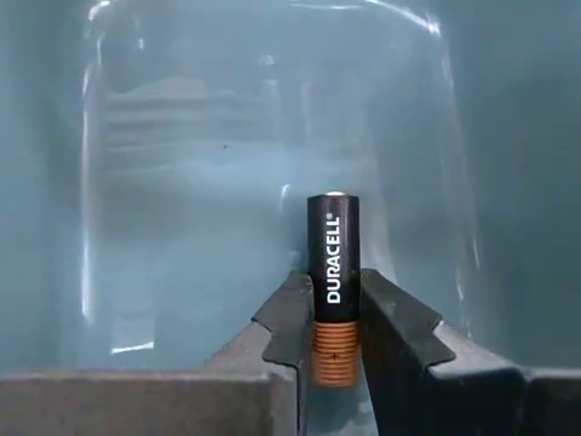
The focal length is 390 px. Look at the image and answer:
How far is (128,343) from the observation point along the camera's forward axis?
0.372ft

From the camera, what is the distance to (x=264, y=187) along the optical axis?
0.121 meters

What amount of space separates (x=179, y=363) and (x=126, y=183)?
56mm

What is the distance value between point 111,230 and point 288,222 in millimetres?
53

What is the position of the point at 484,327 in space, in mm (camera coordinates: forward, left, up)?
(115, -58, -33)

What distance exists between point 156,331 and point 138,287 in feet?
0.045

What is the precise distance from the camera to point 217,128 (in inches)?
4.87

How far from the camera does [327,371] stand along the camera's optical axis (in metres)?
0.094

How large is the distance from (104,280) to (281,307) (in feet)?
0.206

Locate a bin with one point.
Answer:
(542,182)

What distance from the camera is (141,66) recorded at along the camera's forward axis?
0.414 ft

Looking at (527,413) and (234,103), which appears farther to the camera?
(234,103)

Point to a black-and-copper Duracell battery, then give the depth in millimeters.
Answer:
(333, 287), 95 millimeters

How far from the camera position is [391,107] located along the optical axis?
0.409ft

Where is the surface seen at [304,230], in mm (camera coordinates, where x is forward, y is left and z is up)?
(119, -4, -4)

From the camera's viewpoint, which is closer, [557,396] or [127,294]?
[557,396]

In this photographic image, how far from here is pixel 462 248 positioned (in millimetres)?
119

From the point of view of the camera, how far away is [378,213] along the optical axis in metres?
0.120
